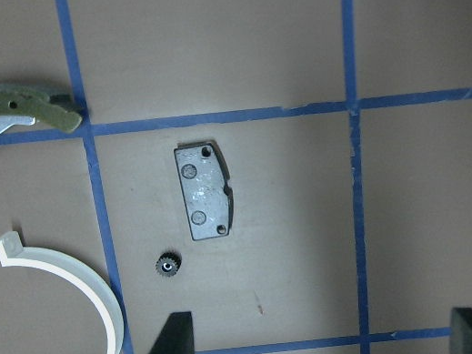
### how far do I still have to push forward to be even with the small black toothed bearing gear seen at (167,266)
Approximately 24 cm.

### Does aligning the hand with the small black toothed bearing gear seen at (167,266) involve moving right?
No.

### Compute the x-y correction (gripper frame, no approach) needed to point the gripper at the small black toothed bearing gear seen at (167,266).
Left 13 cm; down 6 cm.

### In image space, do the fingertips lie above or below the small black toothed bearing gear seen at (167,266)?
Below.

